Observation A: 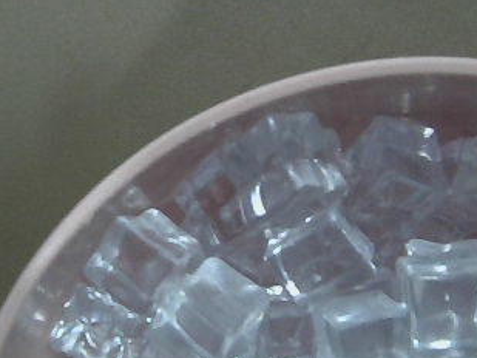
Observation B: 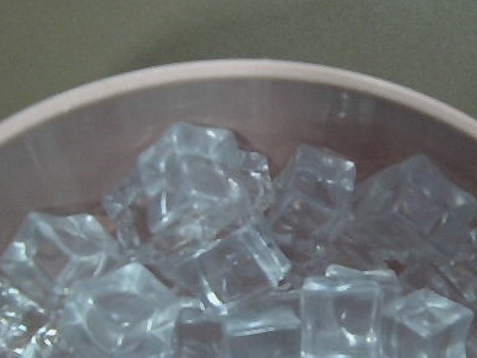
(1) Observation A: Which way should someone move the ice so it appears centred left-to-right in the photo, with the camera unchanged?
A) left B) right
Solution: B
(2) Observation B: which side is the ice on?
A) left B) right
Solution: A
